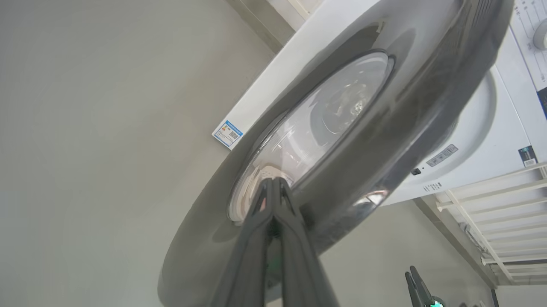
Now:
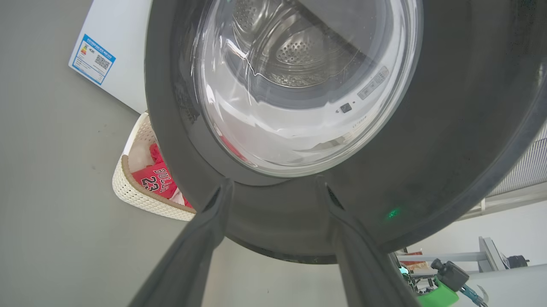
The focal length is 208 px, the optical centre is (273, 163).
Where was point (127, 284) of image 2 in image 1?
out of view
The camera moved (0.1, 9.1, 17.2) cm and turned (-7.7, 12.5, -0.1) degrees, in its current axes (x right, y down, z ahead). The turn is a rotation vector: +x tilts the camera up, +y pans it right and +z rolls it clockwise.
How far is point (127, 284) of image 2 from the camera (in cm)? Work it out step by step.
In image 1: out of view, so can't triangulate
Depth by eye ~ 43.6 cm
